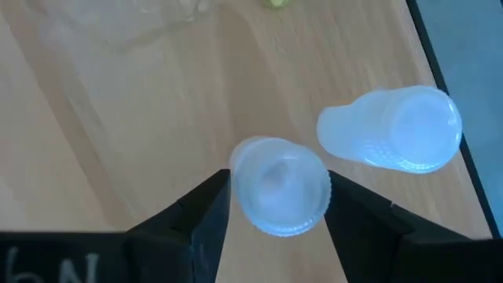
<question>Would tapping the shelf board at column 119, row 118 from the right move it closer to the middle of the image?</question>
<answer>no</answer>
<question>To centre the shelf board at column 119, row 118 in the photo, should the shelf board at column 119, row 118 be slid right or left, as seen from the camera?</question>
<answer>right</answer>
